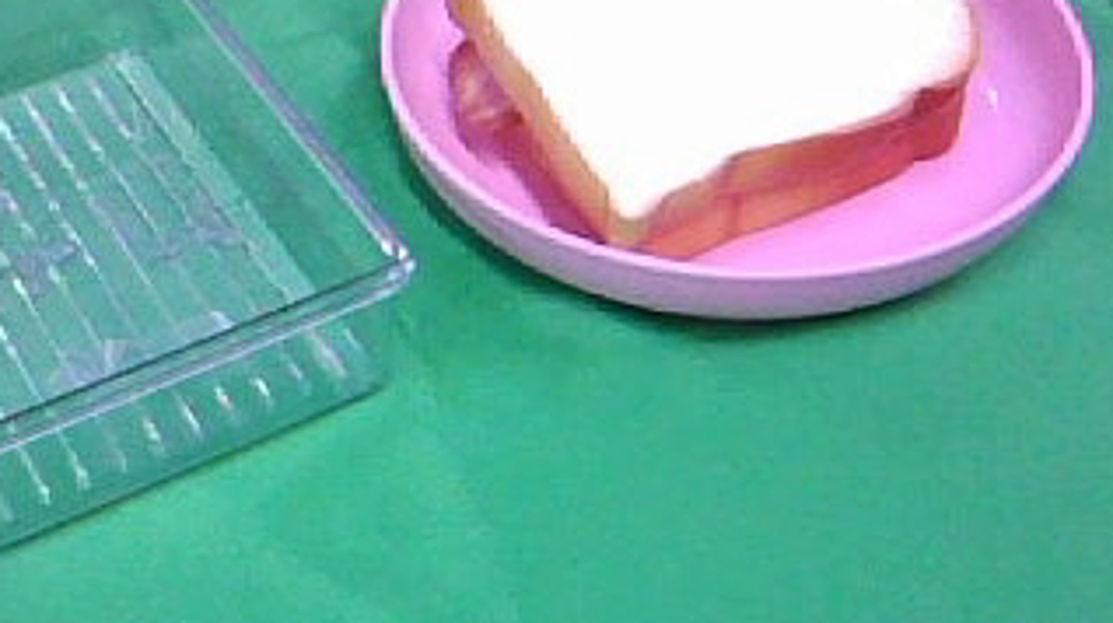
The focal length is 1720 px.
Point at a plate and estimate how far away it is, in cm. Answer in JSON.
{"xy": [887, 243], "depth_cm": 50.0}
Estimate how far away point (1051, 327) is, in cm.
48.6
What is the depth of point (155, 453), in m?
0.457
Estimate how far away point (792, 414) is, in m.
0.467
